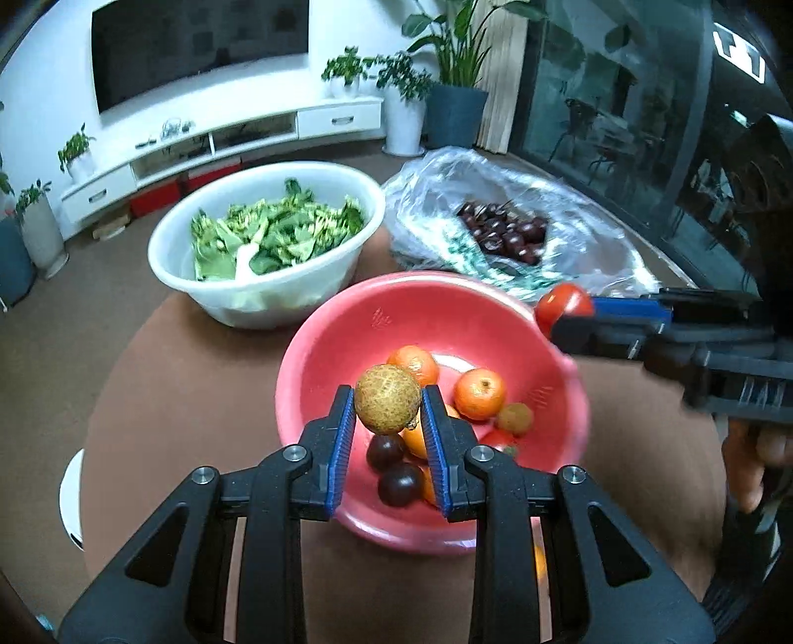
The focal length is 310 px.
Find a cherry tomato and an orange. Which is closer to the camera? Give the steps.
Cherry tomato: at (565, 298), depth ≈ 12.8 cm
Orange: at (417, 360), depth ≈ 21.0 cm
Depths: 12.8 < 21.0
Answer: cherry tomato
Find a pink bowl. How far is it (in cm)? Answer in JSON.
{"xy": [458, 318], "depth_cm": 23.5}
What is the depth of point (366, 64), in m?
1.383
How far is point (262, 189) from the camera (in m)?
0.328
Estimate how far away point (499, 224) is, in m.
0.344
